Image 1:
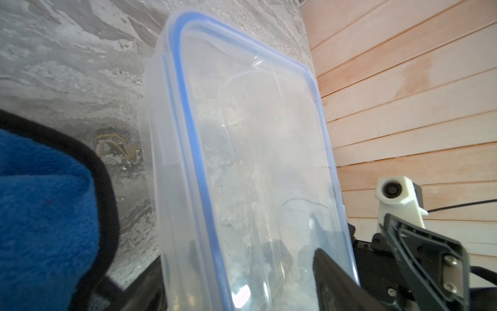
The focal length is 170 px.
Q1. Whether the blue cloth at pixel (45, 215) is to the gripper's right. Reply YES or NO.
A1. NO

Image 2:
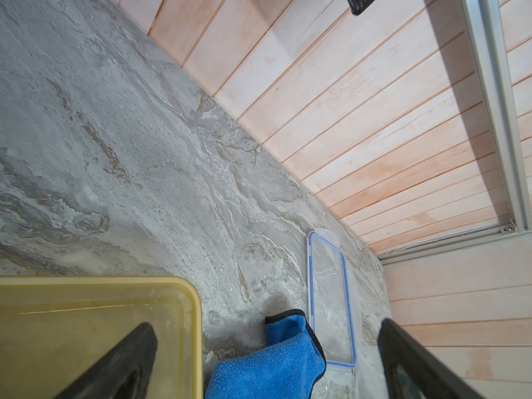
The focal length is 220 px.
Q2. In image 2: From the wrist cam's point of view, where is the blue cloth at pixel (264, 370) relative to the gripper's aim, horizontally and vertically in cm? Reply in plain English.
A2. 0.3 centimeters left and 17.2 centimeters down.

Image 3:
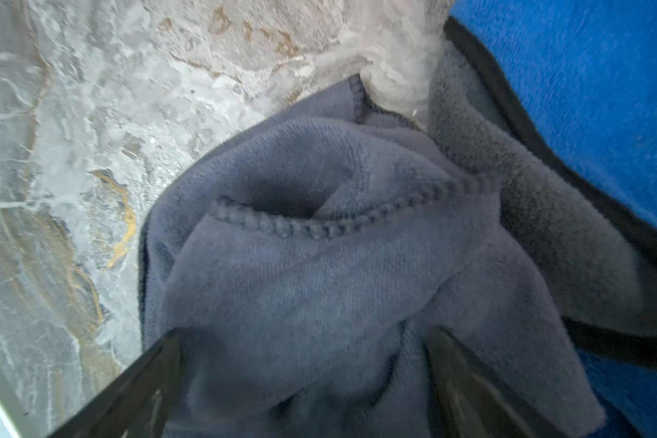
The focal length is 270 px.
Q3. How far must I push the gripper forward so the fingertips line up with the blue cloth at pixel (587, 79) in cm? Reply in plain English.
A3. Around 5.8 centimeters to go.

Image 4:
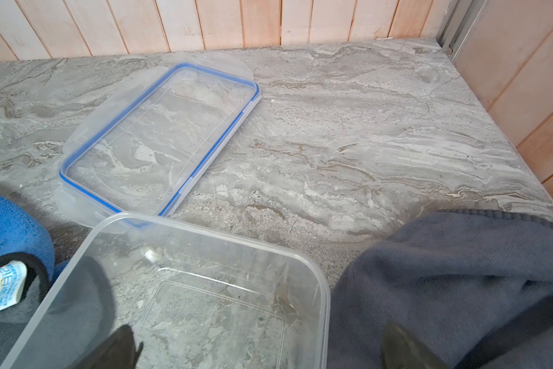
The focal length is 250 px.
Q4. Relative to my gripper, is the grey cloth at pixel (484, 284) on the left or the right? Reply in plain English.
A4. That's right.

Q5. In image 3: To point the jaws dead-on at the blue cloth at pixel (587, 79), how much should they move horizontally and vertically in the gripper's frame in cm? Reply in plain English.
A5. 11.5 centimeters right and 7.7 centimeters up, then it's aligned.

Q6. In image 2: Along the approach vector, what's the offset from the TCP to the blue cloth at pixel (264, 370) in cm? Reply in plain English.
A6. Around 7.8 centimeters forward.

